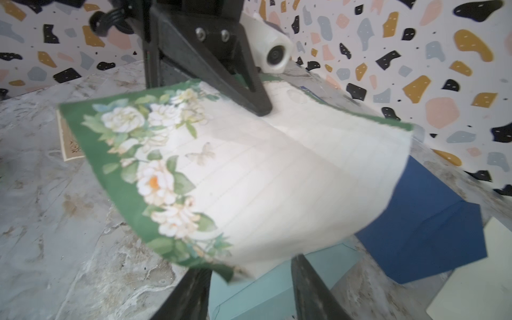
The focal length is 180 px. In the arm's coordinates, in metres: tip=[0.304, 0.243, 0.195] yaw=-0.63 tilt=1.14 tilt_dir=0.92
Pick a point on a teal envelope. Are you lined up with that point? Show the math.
Teal envelope: at (260, 299)
Where the gripper would land if lowered vertically: (246, 292)
Offset right in the picture ≈ 0.018 m
Offset up in the picture ≈ -0.006 m
Picture right, in the arm's axes = (cos(yaw), sin(yaw)) = (cos(-0.63), sin(-0.63)) = (0.808, -0.589)
Picture up, in the arm's axes = (-sin(yaw), cos(yaw)) = (0.589, 0.808)
Move = offset right * picture right + offset up * picture up = 0.018 * (0.808, -0.589) + (-0.006) * (0.589, 0.808) = (0.011, -0.015) m
New position = tip + move = (0.304, 0.243) + (0.011, -0.015) = (0.315, 0.228) m
Distance to move = sqrt(0.011^2 + (-0.015)^2) = 0.019 m
Lined up (within 0.02 m)? 0.019 < 0.02, so yes
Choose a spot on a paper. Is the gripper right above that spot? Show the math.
Paper: at (235, 190)
Where the gripper would land if lowered vertically: (246, 292)
Offset right in the picture ≈ -0.010 m
Offset up in the picture ≈ 0.019 m
Picture right, in the arm's axes = (cos(yaw), sin(yaw)) = (cos(-0.63), sin(-0.63)) = (0.808, -0.589)
Picture up, in the arm's axes = (-sin(yaw), cos(yaw)) = (0.589, 0.808)
Move = offset right * picture right + offset up * picture up = -0.010 * (0.808, -0.589) + 0.019 * (0.589, 0.808) = (0.003, 0.021) m
New position = tip + move = (0.304, 0.243) + (0.003, 0.021) = (0.307, 0.264) m
Distance to move = sqrt(0.003^2 + 0.021^2) = 0.021 m
Lined up (within 0.02 m)? 0.021 >= 0.02, so no
